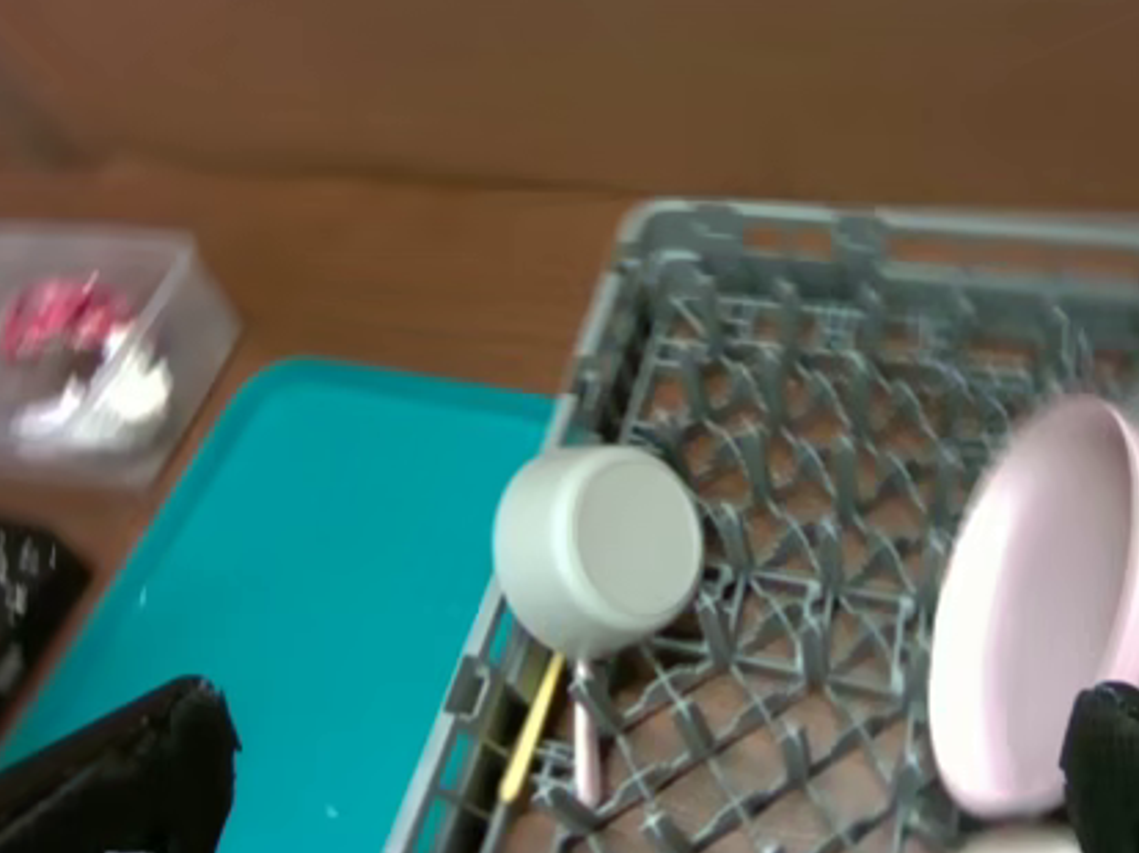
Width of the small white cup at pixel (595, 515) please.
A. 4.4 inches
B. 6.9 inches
A.
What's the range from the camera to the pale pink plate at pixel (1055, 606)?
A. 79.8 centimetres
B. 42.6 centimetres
B.
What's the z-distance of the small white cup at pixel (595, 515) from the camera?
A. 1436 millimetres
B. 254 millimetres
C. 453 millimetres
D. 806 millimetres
C.
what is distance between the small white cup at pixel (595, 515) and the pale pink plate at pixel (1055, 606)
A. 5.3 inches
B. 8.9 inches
B.
